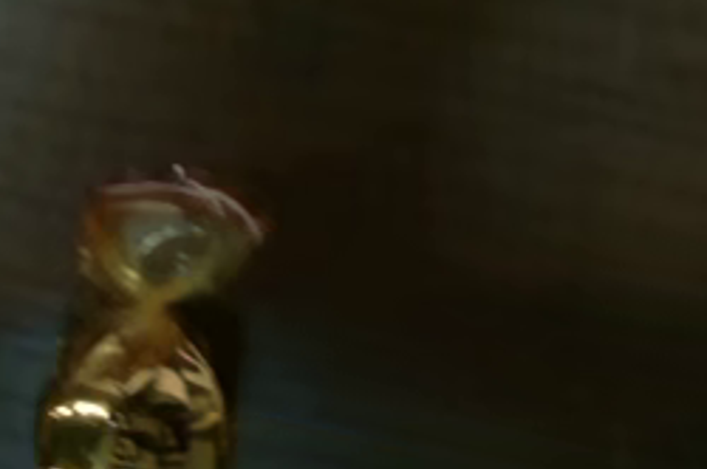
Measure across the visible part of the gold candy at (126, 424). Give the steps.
True span ≈ 1.9 cm
Edge pixels: (44, 407), (226, 446)
Apparent span = √((226 − 44)² + (446 − 407)²) = 186 px
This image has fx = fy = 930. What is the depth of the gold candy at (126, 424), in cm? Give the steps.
Depth = focal length × true span / apparent span = 930 × 1.9 / 186 = 9.5 cm
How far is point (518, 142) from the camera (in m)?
0.097
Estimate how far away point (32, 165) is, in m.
0.099
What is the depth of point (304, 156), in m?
0.098
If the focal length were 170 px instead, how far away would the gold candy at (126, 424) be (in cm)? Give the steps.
Depth = focal length × true span / apparent span = 170 × 1.9 / 186 = 1.7 cm
